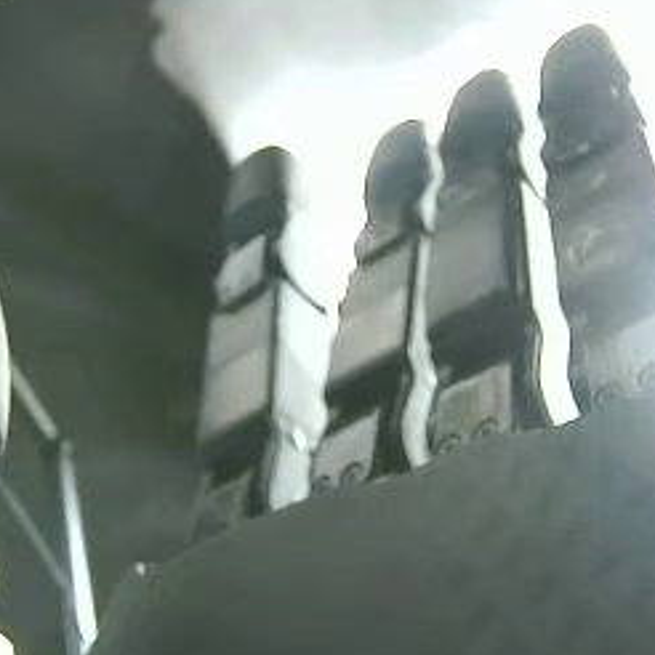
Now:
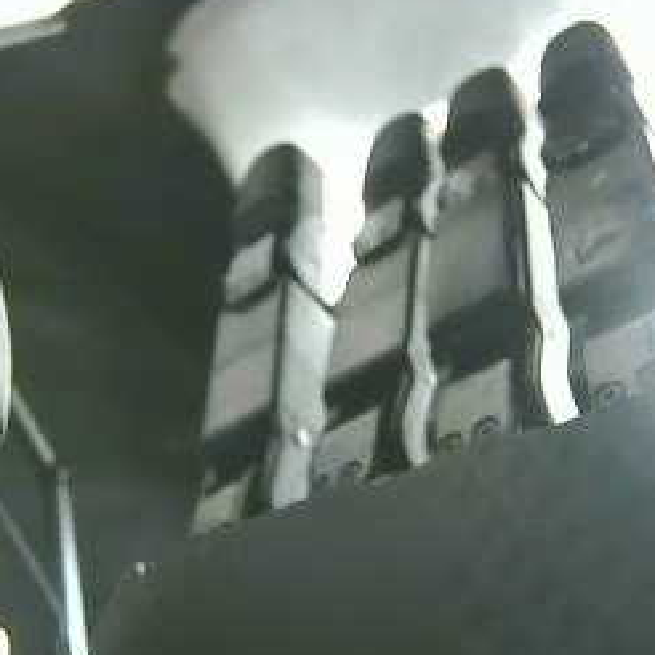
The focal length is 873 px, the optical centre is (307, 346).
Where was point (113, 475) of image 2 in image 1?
[116, 448]
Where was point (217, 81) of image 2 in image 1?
[201, 41]
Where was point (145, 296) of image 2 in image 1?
[140, 267]
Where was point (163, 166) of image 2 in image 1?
[153, 133]
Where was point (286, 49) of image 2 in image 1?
[271, 6]
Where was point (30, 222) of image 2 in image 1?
[20, 195]
